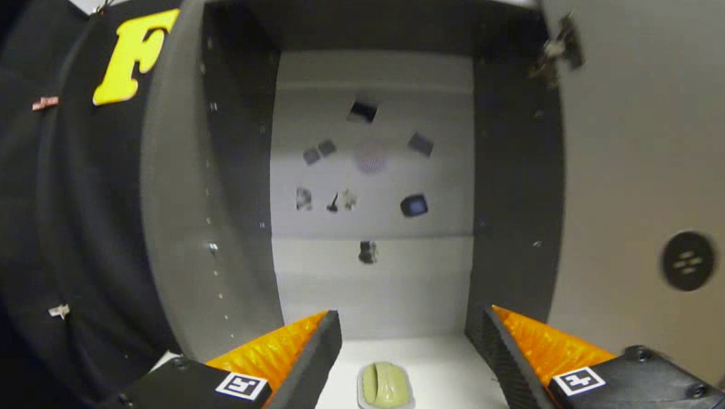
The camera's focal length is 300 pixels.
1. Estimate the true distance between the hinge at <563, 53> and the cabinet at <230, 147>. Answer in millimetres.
approximately 373 millimetres
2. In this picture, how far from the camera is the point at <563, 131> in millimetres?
approximately 217 millimetres
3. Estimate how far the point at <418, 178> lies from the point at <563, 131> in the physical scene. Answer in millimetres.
approximately 290 millimetres
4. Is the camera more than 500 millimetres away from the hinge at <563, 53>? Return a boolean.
false
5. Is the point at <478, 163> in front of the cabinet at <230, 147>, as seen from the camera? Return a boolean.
false
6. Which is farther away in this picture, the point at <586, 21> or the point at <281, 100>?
the point at <281, 100>
